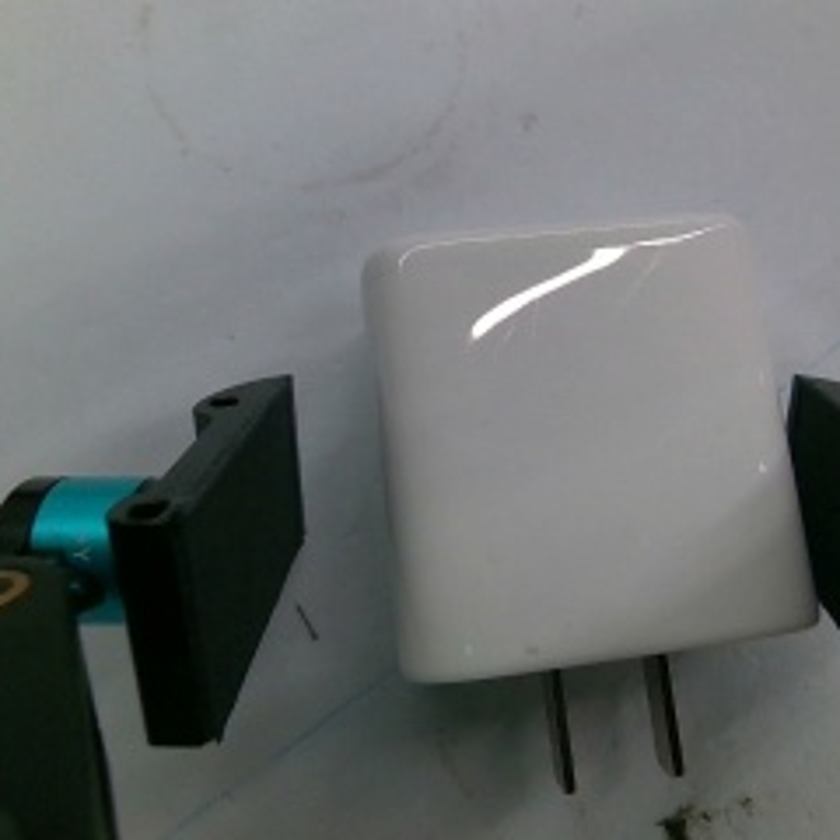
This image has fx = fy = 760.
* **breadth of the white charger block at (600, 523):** 4.2 cm
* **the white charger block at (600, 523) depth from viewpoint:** 8.2 cm
